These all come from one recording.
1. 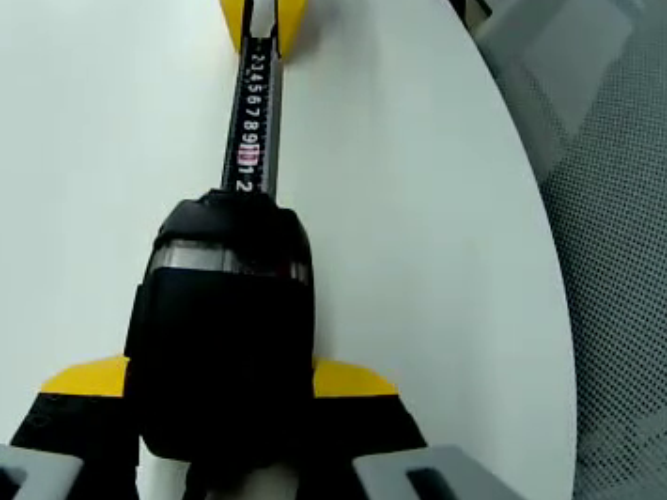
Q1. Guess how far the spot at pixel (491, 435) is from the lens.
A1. 0.17 metres

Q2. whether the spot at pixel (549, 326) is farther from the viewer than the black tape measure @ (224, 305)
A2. yes

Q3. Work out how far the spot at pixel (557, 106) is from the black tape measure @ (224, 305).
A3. 0.36 metres

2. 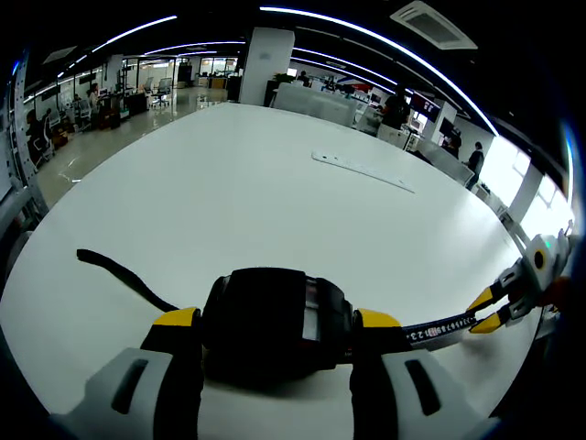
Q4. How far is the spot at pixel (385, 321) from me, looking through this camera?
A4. 0.09 metres

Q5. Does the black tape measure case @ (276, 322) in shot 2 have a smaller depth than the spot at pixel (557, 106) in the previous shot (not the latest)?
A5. yes

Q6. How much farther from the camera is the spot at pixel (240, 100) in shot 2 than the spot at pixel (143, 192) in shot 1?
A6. 4.09 metres

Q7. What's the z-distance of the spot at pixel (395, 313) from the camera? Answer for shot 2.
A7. 0.17 metres

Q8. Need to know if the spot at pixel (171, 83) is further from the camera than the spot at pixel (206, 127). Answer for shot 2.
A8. yes

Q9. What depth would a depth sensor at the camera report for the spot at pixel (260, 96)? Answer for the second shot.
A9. 4.22 metres

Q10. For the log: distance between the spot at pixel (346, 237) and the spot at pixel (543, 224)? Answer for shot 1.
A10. 0.15 metres

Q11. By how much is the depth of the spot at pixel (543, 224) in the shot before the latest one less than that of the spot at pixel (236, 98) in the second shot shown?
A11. 4.10 metres

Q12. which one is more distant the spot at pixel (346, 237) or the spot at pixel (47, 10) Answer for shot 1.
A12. the spot at pixel (47, 10)

